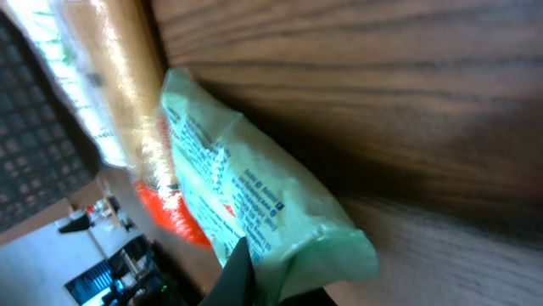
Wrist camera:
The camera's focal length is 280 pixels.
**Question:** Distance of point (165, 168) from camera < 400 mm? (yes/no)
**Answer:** Yes

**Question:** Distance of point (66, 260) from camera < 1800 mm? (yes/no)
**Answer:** No

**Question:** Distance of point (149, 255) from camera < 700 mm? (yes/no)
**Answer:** Yes

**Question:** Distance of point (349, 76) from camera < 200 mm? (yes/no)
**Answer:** Yes

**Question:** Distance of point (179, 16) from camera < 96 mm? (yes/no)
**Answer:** No

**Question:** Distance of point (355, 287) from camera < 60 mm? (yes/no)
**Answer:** No

